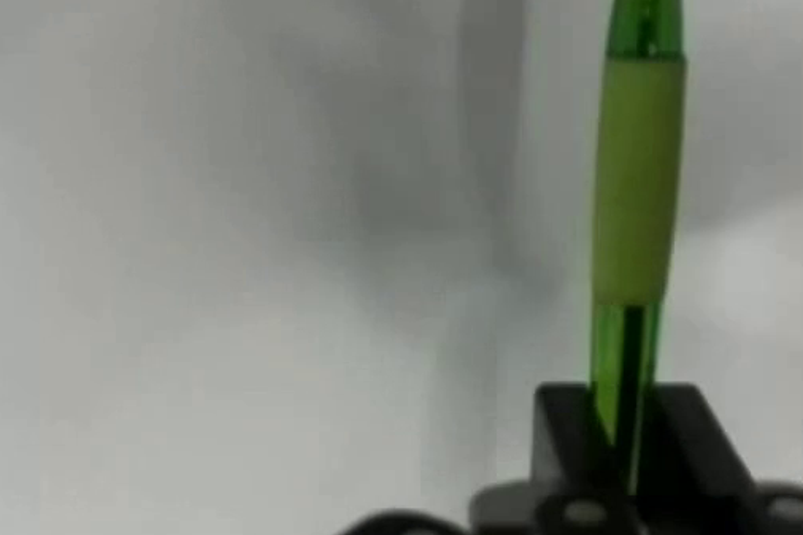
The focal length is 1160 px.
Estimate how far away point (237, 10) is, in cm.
20.6
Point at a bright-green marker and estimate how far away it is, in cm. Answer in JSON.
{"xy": [640, 173], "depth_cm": 14.3}
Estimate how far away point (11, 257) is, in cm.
22.9
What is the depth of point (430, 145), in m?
0.217
